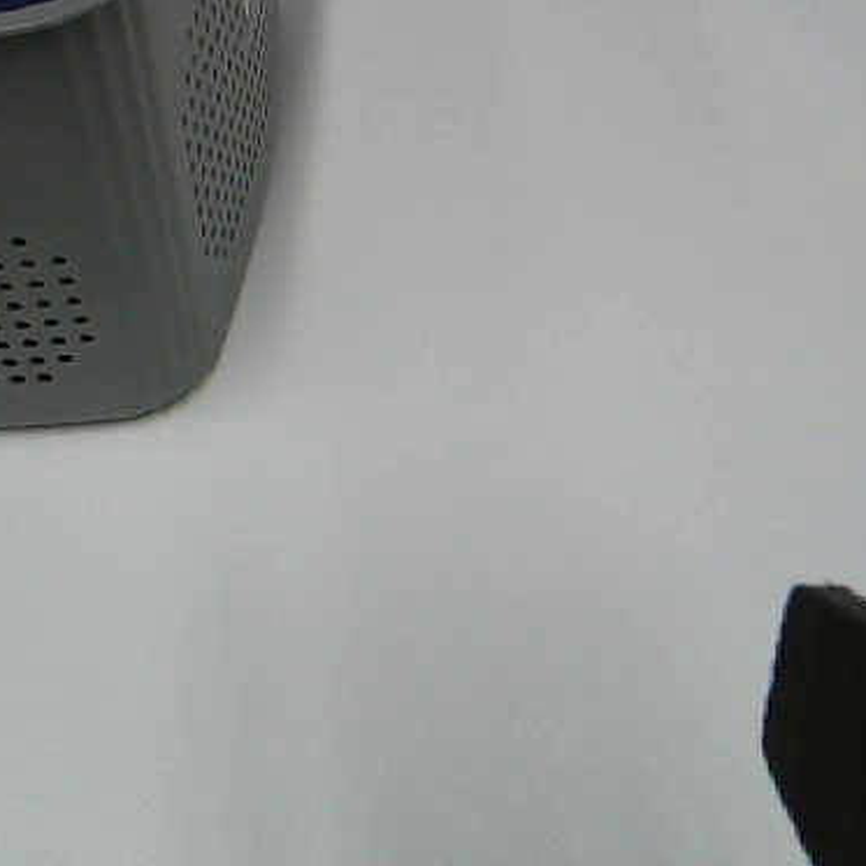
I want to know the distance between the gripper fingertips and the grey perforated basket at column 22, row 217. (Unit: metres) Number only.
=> 0.280
